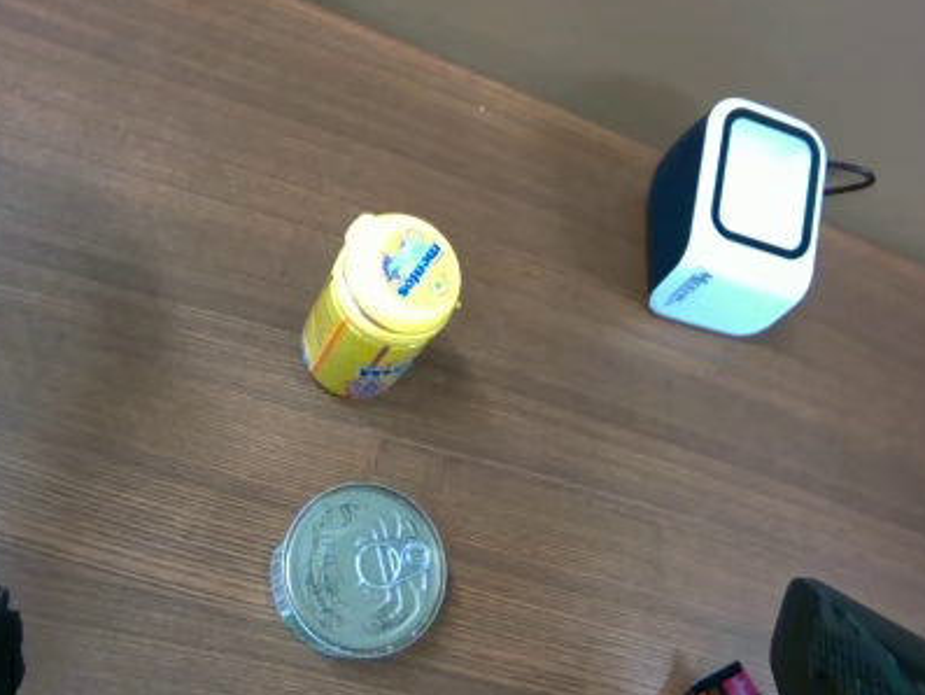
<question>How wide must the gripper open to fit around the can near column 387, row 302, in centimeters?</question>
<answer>roughly 5.3 cm</answer>
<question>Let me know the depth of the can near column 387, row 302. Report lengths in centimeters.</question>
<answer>It's about 31.4 cm away.</answer>
